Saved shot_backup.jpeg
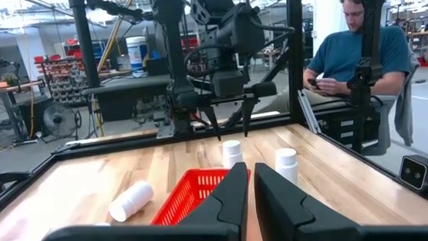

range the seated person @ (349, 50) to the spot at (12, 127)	159 inches
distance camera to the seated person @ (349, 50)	43 inches
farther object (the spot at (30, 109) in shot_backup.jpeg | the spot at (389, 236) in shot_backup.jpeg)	The spot at (30, 109) in shot_backup.jpeg
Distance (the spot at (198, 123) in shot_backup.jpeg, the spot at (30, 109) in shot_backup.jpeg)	141 inches
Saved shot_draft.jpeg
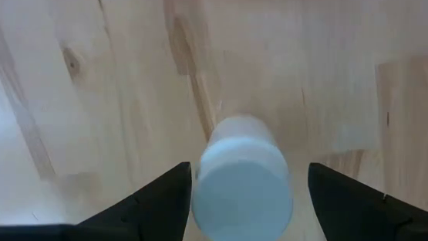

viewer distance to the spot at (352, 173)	6 inches
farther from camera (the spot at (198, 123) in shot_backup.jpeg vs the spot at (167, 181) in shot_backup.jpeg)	The spot at (198, 123) in shot_backup.jpeg
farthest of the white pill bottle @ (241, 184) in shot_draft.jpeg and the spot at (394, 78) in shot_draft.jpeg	The spot at (394, 78) in shot_draft.jpeg
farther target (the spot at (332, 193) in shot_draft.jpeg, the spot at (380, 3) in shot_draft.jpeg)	The spot at (380, 3) in shot_draft.jpeg
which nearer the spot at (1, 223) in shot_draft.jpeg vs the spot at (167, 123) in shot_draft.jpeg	The spot at (167, 123) in shot_draft.jpeg
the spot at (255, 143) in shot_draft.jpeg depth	4 inches
